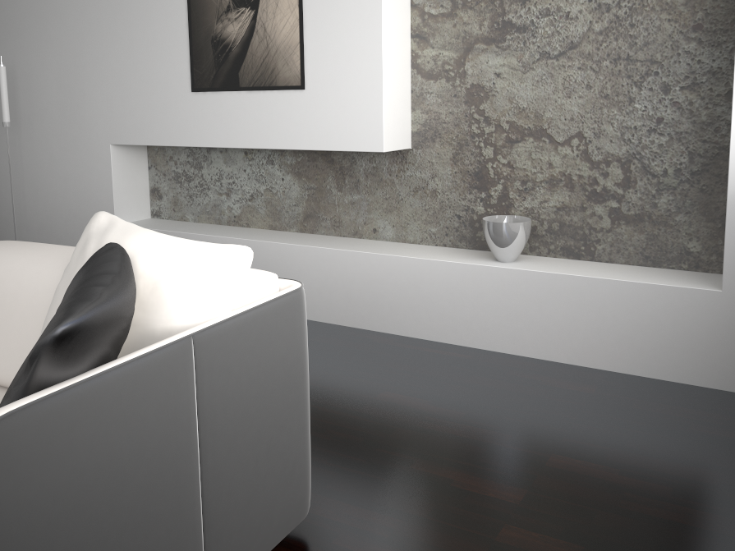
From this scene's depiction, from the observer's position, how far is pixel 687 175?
2.95 m

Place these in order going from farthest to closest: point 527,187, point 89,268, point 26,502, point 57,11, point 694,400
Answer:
point 57,11 > point 527,187 > point 694,400 > point 89,268 > point 26,502

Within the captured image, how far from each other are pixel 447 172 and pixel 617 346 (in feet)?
3.69

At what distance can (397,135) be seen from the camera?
3.41m

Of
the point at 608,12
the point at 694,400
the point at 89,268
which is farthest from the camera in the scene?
the point at 608,12

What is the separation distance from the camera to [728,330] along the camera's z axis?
108 inches

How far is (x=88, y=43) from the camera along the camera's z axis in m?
4.16

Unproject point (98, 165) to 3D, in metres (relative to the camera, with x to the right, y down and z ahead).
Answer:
(-1.62, -0.66, 4.32)

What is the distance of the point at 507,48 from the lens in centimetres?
320

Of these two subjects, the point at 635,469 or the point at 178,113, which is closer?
the point at 635,469

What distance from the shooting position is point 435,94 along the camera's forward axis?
3426 millimetres

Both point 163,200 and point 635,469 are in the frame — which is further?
point 163,200

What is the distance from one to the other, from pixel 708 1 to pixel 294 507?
2.42 metres

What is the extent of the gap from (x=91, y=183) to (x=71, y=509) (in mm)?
3503

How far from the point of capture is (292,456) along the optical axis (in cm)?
183

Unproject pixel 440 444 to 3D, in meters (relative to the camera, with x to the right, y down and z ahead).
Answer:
(0.24, 0.55, 2.42)

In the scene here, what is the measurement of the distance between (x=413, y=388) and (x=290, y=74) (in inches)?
65.1

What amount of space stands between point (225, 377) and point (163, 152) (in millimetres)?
3166

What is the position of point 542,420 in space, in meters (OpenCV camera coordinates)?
(0.61, 0.50, 2.58)

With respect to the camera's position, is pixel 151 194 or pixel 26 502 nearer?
pixel 26 502

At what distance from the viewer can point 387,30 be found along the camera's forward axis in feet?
10.6

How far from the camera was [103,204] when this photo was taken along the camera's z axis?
437cm

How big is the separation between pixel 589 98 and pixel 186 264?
2.13 m
